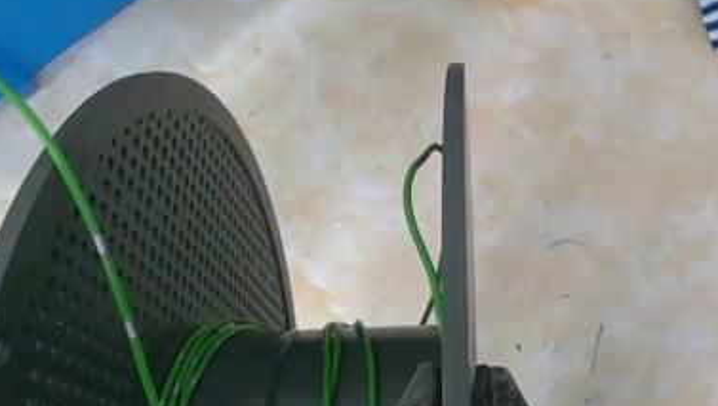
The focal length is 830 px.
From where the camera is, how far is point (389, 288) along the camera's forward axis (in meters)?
0.429

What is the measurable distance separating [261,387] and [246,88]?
0.332 meters

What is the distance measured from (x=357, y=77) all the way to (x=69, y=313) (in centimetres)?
34.0

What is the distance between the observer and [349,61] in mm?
477

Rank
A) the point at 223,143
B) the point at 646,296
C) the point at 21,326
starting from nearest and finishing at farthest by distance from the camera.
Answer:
the point at 21,326
the point at 223,143
the point at 646,296

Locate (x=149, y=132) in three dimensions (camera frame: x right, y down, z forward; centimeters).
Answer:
(-4.2, -1.4, 18.0)

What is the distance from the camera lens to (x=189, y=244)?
0.198 metres

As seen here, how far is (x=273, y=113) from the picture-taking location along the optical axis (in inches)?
18.78

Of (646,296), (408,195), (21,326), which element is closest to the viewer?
(21,326)

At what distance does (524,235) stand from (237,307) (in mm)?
234

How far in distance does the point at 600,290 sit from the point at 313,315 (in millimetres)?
149

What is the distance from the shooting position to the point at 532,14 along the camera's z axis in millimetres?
460

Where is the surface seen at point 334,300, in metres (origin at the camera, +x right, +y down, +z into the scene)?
(-0.012, 0.051, 0.434)

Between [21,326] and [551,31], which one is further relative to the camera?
[551,31]

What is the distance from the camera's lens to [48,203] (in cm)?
14.1

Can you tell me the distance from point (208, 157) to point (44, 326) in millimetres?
81

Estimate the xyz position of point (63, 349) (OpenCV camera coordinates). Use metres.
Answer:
(-0.049, 0.025, 0.146)

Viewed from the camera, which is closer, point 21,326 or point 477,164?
point 21,326

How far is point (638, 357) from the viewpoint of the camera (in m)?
0.389

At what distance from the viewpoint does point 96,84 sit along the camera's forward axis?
1.674 feet

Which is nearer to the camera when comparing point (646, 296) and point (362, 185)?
point (646, 296)

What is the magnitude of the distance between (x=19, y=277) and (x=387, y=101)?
34.2 cm

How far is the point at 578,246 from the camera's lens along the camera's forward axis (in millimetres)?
413
